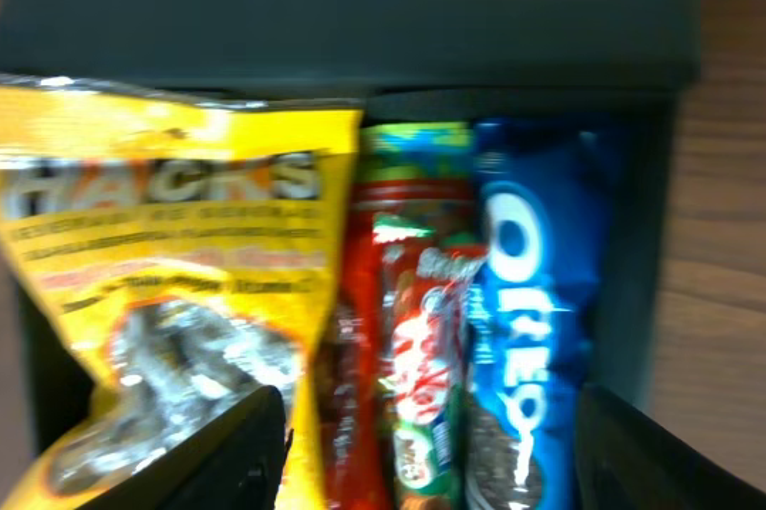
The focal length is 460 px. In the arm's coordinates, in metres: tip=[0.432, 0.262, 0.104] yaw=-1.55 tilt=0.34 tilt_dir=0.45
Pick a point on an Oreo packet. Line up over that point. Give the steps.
Oreo packet: pixel (549, 162)
Where the gripper would land: (452, 327)
Error right in the picture ≈ 0.030 m
Error up in the picture ≈ 0.057 m
Picture right, in the arm's axes = (cos(yaw), sin(yaw)) = (cos(-1.55), sin(-1.55)) = (0.021, -1.000)
Picture up, in the arm's axes = (-sin(yaw), cos(yaw)) = (1.000, 0.021)
Move = error right * picture right + error up * picture up = 0.030 * (0.021, -1.000) + 0.057 * (1.000, 0.021) = (0.058, -0.029) m
New position = tip + move = (0.432, 0.262) + (0.058, -0.029) = (0.490, 0.233) m
Distance to move = sqrt(0.058^2 + (-0.029)^2) = 0.065 m
Lined up before the move (within 0.02 m)? 0.065 >= 0.02, so no
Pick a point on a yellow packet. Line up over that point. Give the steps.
Yellow packet: pixel (161, 196)
Where the gripper would land: (452, 327)
Error right in the picture ≈ -0.084 m
Error up in the picture ≈ 0.046 m
Picture right, in the arm's axes = (cos(yaw), sin(yaw)) = (cos(-1.55), sin(-1.55)) = (0.021, -1.000)
Picture up, in the arm's axes = (-sin(yaw), cos(yaw)) = (1.000, 0.021)
Move = error right * picture right + error up * picture up = -0.084 * (0.021, -1.000) + 0.046 * (1.000, 0.021) = (0.044, 0.085) m
New position = tip + move = (0.432, 0.262) + (0.044, 0.085) = (0.476, 0.347) m
Distance to move = sqrt(0.044^2 + 0.085^2) = 0.096 m
Lined up before the move (within 0.02 m)? 0.096 >= 0.02, so no
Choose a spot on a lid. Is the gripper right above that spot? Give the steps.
Lid: pixel (347, 47)
Where the gripper would land: (452, 327)
Error right in the picture ≈ -0.027 m
Error up in the picture ≈ 0.086 m
Picture right, in the arm's axes = (cos(yaw), sin(yaw)) = (cos(-1.55), sin(-1.55)) = (0.021, -1.000)
Picture up, in the arm's axes = (-sin(yaw), cos(yaw)) = (1.000, 0.021)
Move = error right * picture right + error up * picture up = -0.027 * (0.021, -1.000) + 0.086 * (1.000, 0.021) = (0.085, 0.029) m
New position = tip + move = (0.432, 0.262) + (0.085, 0.029) = (0.517, 0.291) m
Distance to move = sqrt(0.085^2 + 0.029^2) = 0.090 m
Lined up (within 0.02 m)? 0.090 >= 0.02, so no
